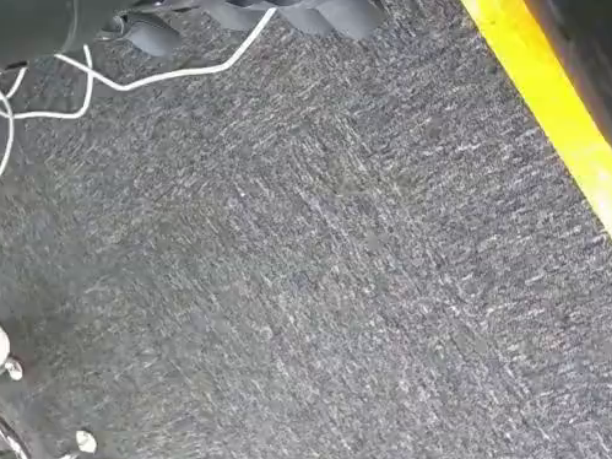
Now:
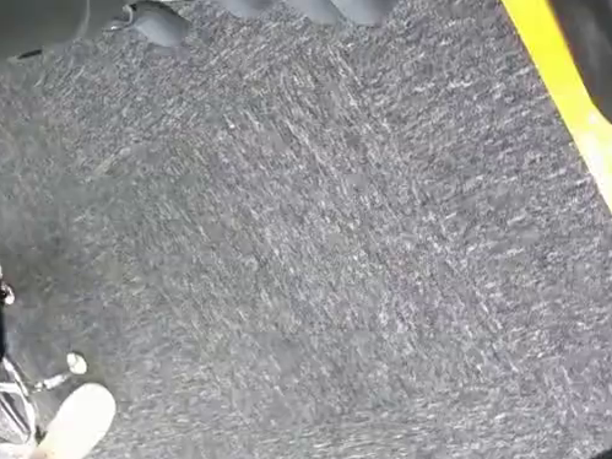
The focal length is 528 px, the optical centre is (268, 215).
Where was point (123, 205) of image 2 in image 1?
[134, 276]
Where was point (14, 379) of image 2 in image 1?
out of view
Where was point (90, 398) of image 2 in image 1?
out of view
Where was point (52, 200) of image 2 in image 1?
[63, 272]
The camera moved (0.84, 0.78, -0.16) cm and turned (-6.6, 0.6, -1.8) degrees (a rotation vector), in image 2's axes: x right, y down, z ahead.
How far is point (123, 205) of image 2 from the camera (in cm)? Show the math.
In image 1: (134, 276)
Lens distortion: small
With the camera's turn undone = (134, 276) rotated by (6.6, -0.6, 1.8) degrees = (128, 211)
Parallax in y = 211 - 205 = 6 px, too small to triangulate
Depth by eye ≈ 81.7 cm
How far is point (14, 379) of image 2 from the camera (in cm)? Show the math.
In image 1: out of view, so can't triangulate
Depth by eye ≈ 107.9 cm
